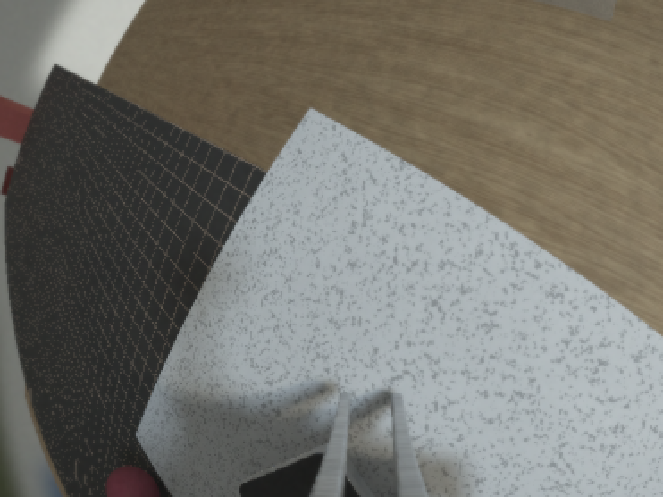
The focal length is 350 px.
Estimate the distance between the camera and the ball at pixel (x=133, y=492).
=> approx. 183 millimeters
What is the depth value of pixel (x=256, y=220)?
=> approx. 184 millimeters
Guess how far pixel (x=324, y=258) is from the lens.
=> approx. 158 millimeters
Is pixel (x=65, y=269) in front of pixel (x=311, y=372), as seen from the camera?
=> no
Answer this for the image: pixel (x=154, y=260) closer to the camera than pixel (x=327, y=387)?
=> no
